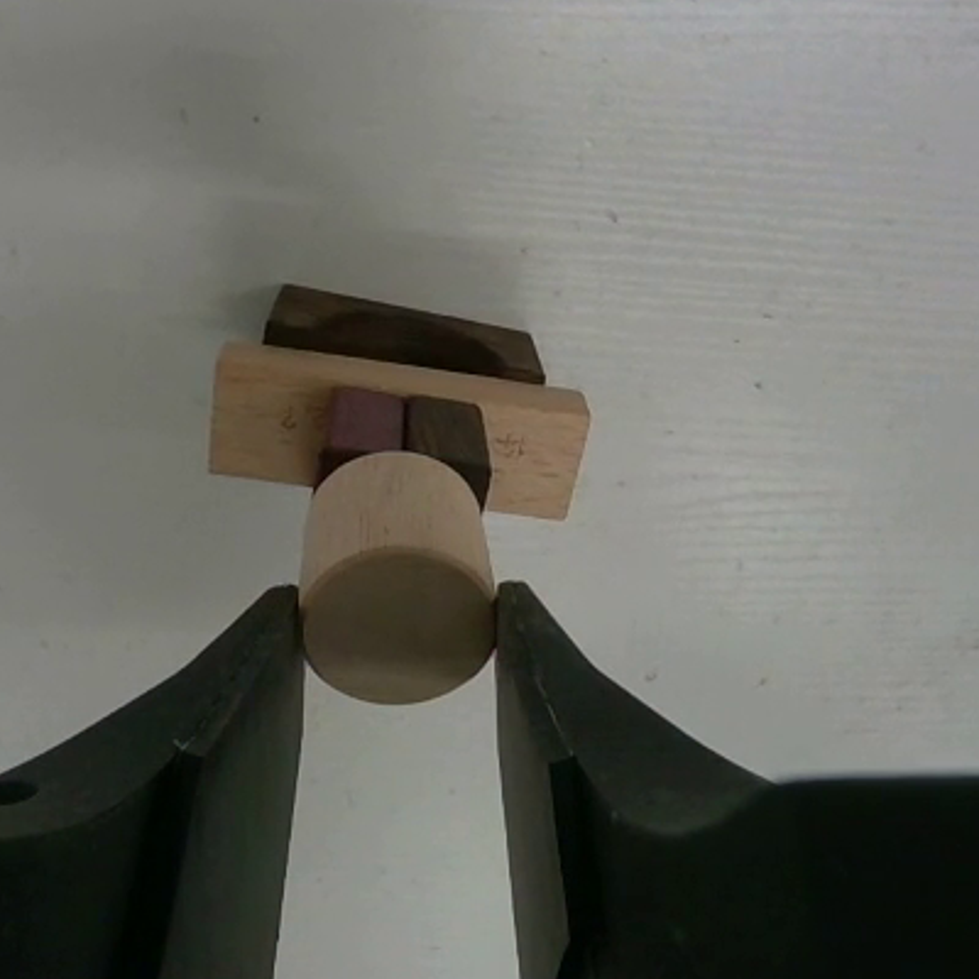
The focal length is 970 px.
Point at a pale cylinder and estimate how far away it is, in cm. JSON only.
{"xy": [395, 564], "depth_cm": 13.8}
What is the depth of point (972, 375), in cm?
23.8
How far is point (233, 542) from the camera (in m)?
0.254
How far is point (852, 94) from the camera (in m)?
0.208
